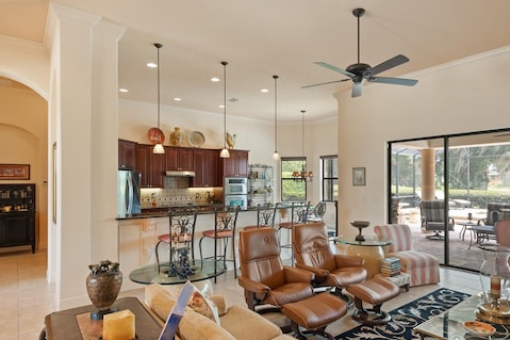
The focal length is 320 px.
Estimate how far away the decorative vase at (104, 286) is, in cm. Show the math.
Opposite edges: (102, 260), (102, 318)
True size ~ 33.3 cm
Apparent size = 318 - 260 = 58 px
Distance = focal length * true size / apparent size = 320 * 33.3 / 58 = 183.7 cm
